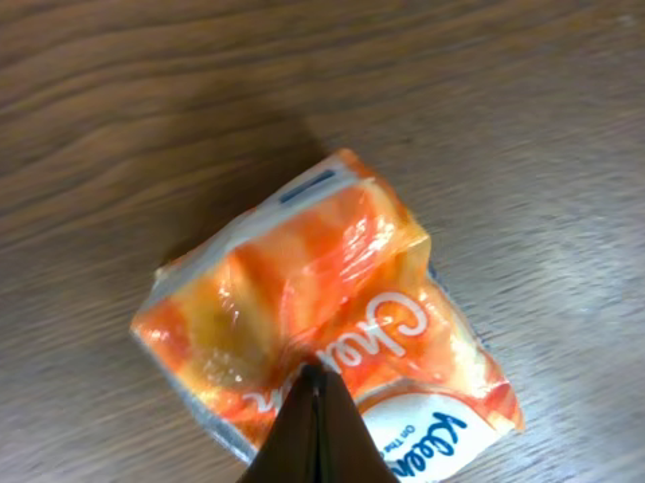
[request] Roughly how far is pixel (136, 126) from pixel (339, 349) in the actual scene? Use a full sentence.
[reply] The Euclidean distance from pixel (136, 126) to pixel (339, 349) measures 6.4 cm.
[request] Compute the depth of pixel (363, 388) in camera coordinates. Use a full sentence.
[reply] In camera coordinates, pixel (363, 388) has a depth of 9.2 cm.
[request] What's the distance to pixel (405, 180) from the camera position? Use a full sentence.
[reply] The distance between the lens and pixel (405, 180) is 10.8 cm.
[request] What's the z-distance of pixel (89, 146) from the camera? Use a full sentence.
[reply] Along the camera's viewing axis, pixel (89, 146) is 9.2 cm out.
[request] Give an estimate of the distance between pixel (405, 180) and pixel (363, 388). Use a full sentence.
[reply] Pixel (405, 180) and pixel (363, 388) are 5.0 cm apart.
